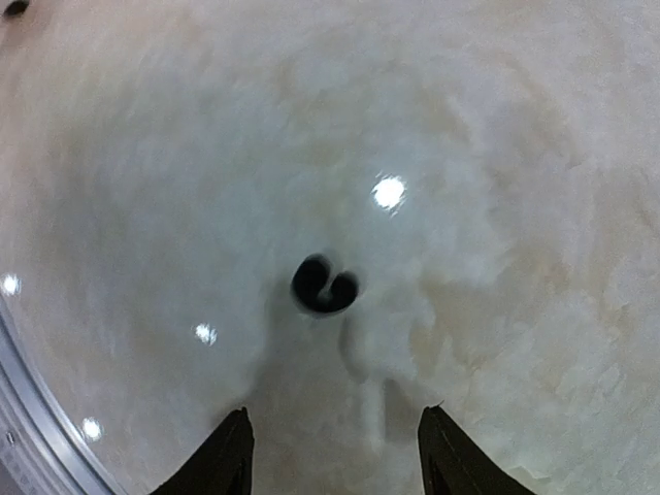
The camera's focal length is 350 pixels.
The depth of the point at (482, 419) is fifteen centimetres.
The point at (140, 278) has a depth from the camera of sixteen centimetres.
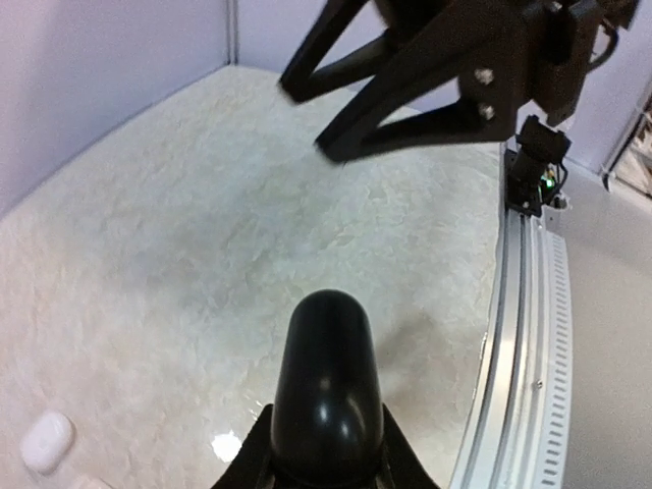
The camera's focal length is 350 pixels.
The depth of the point at (369, 71) is sixteen centimetres.
The point at (269, 157) has a depth from the camera of fifty-four centimetres.
